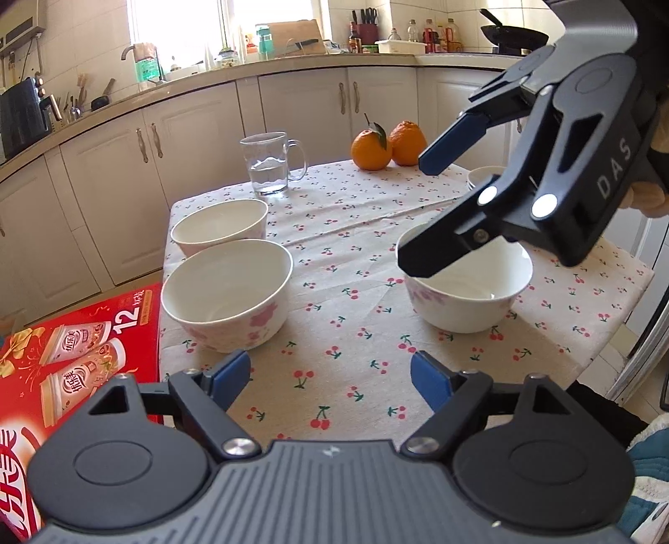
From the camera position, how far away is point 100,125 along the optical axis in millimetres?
813

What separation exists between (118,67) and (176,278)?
1.627 meters

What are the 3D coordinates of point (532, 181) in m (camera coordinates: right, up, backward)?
(0.061, 0.030, -0.077)

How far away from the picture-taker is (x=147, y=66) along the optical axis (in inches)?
41.94

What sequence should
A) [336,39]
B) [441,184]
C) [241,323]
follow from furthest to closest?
1. [336,39]
2. [441,184]
3. [241,323]

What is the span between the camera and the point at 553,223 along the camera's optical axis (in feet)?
0.178

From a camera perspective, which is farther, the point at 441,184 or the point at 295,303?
the point at 441,184

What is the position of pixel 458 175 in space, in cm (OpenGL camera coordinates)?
(24.3, 20.3, -53.7)

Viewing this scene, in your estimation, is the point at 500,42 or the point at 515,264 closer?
the point at 515,264

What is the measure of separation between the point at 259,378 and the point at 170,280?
110 mm

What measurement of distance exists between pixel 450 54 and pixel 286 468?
139.5cm

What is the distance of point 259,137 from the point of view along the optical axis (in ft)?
1.644

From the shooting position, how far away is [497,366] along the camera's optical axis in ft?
0.654

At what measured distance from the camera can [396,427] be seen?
174mm

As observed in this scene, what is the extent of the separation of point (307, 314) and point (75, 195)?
1.235 m

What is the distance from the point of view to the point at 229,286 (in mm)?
273

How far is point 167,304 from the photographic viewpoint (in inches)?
8.32

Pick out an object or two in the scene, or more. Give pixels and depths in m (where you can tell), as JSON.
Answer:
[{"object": "window", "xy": [180, 29]}, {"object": "curved counter", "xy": [209, 76], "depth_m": 0.890}]
